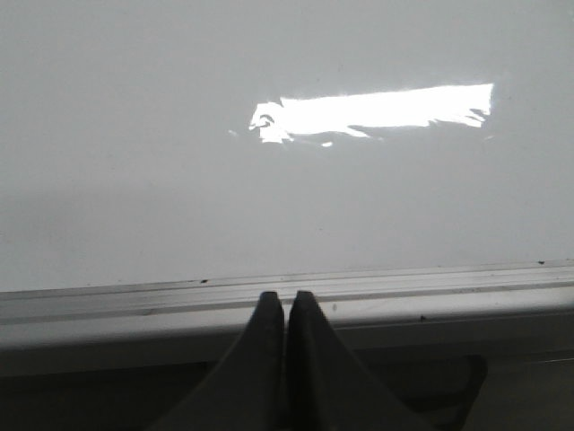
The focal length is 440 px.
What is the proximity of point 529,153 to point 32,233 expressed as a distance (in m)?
0.23

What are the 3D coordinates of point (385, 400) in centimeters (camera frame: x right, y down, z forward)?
(1.5, 3.1, 6.9)

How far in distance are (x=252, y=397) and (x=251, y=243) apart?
4.70 inches

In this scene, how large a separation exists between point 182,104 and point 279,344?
154 millimetres

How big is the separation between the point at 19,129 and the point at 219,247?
0.10 m

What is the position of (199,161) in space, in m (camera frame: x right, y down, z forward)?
(-0.040, -0.017, 0.202)

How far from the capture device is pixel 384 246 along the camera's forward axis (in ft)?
0.63

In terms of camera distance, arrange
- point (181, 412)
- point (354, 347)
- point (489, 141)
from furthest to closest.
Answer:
point (489, 141) → point (354, 347) → point (181, 412)

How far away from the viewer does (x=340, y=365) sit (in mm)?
79

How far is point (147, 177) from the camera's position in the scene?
0.646ft

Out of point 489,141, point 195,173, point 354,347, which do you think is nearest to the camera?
point 354,347

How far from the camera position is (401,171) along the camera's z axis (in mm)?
208

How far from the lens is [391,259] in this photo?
0.19 metres

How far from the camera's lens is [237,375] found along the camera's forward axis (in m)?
0.07

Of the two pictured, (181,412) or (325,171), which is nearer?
(181,412)

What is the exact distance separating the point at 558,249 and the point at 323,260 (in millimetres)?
108

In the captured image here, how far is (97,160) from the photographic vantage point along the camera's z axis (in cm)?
19.8

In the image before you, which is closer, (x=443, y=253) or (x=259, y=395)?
(x=259, y=395)

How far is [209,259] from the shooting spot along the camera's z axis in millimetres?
183

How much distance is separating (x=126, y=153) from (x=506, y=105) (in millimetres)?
192

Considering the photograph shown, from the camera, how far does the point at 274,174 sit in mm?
200

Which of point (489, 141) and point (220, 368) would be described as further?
point (489, 141)

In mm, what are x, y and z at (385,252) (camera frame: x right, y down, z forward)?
(42, 24, 191)
